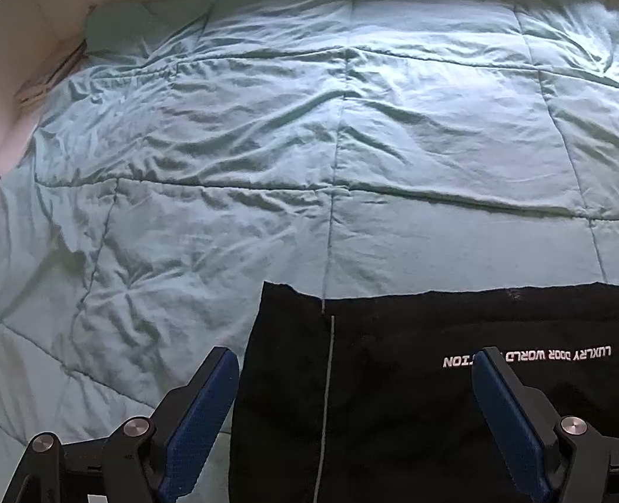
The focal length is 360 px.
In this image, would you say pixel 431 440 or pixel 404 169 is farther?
pixel 404 169

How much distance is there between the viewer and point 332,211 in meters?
0.50

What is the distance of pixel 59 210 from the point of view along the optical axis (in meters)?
0.59

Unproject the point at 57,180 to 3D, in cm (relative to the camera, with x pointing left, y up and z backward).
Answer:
(55.1, 14.8, -63.2)

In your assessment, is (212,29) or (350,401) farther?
(212,29)

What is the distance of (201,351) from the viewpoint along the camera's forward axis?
42.6 cm

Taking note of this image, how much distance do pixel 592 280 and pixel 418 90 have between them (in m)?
0.42

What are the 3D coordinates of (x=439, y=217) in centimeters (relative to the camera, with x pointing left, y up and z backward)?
(-17.5, 4.7, -46.6)

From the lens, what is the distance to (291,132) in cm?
56.7

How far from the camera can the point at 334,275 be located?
457mm

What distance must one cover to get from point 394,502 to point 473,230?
0.35m

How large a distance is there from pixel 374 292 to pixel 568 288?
9.16 inches

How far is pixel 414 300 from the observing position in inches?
13.95

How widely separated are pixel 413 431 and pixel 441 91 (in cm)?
54.0

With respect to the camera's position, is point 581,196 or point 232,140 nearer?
point 581,196

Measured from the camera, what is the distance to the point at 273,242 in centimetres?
48.9

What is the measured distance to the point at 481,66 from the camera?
0.57 meters

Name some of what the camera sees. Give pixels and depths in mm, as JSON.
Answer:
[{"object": "black garment", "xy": [425, 440], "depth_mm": 277}, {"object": "blue quilt", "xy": [365, 146], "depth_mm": 535}]
